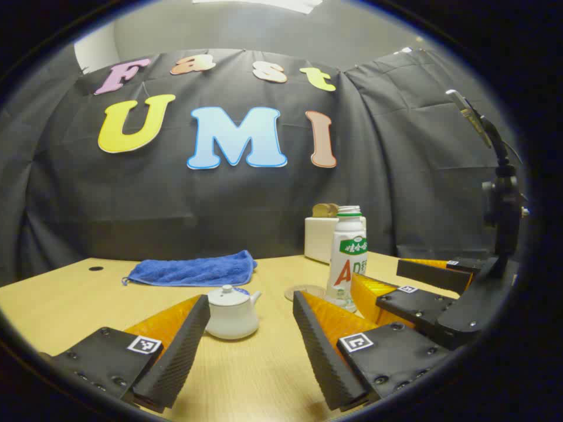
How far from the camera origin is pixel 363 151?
818mm

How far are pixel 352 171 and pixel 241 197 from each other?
21.70 inches

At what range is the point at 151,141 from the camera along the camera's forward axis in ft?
1.91

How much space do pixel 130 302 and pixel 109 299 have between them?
5.8cm

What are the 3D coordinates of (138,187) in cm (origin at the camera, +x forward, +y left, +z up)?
(56.5, 53.7, 10.6)

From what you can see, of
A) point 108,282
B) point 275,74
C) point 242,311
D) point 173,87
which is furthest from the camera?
point 275,74

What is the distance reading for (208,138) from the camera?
665 millimetres

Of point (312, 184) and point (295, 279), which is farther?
point (312, 184)

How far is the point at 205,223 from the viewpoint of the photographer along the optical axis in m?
0.66

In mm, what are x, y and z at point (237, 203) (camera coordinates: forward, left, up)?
(698, 165, 34)

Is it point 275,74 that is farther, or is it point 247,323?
point 275,74

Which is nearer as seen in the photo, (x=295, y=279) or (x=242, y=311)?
(x=242, y=311)

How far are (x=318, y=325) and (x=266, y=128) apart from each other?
80.2 cm

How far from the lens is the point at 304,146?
2.600 ft

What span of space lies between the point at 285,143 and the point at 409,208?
60.4cm

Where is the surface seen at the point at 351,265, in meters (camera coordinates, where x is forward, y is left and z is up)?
(0.263, -0.108, -0.091)

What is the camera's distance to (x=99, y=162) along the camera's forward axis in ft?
1.58

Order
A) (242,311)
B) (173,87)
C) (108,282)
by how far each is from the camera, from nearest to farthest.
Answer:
(242,311)
(108,282)
(173,87)

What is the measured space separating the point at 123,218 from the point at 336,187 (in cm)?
93.0

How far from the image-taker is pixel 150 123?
1.837 ft

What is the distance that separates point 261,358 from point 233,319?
7.8 centimetres

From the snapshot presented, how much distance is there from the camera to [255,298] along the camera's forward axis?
0.26 meters

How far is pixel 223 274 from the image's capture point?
1.540 ft
